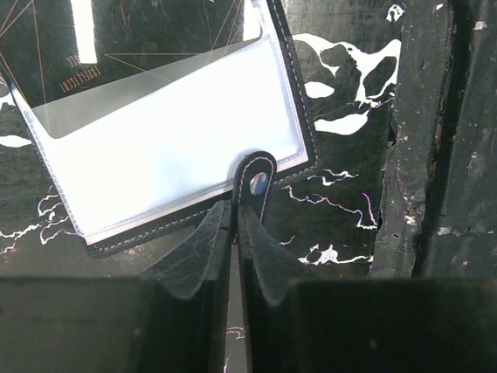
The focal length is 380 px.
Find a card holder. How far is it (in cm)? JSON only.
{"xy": [141, 167], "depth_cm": 14.3}
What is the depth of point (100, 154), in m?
0.139
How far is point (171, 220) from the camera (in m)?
0.152
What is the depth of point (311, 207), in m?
0.170
